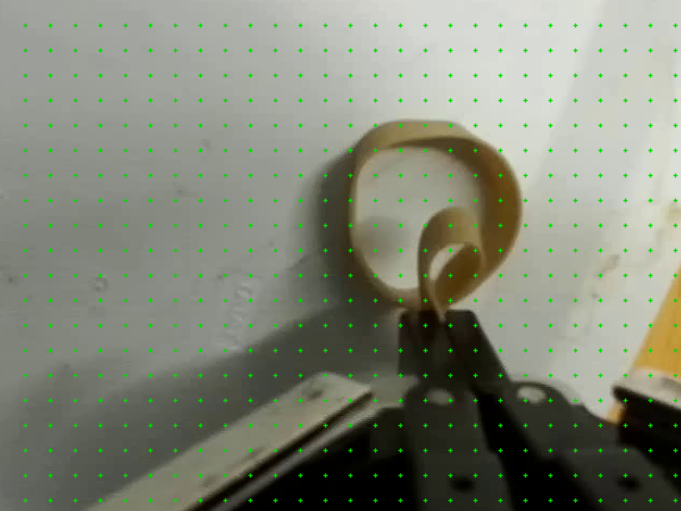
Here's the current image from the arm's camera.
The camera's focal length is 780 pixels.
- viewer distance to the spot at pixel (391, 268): 19.1 cm
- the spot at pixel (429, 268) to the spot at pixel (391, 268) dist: 2.5 cm
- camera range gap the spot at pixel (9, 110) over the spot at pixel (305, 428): 5.3 cm
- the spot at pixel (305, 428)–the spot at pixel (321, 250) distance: 7.7 cm
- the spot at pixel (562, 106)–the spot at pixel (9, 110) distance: 12.3 cm
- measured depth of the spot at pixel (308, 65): 17.3 cm
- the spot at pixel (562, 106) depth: 18.1 cm
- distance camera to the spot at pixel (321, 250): 18.8 cm
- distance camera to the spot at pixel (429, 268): 16.7 cm
